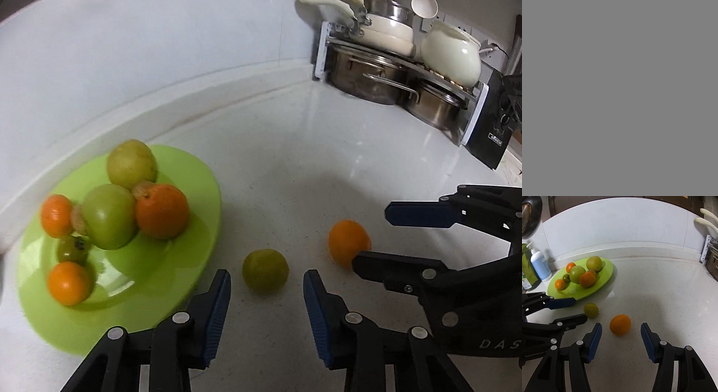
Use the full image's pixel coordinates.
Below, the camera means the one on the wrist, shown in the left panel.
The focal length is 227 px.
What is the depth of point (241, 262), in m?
0.161
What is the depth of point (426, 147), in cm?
32.0
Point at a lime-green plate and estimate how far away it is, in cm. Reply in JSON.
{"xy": [203, 196], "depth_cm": 17.9}
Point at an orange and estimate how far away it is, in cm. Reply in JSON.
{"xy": [348, 242], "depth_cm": 14.7}
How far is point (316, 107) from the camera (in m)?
0.368
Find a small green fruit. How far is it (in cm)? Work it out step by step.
Pixel: (265, 271)
Edge pixels: (242, 276), (288, 267)
Apparent span = sqrt((288 - 242)^2 + (276 - 267)^2) = 47 px
Real span: about 3.0 cm
Distance from the camera = focal length * real span / apparent span = 227 * 3.0 / 47 = 14.5 cm
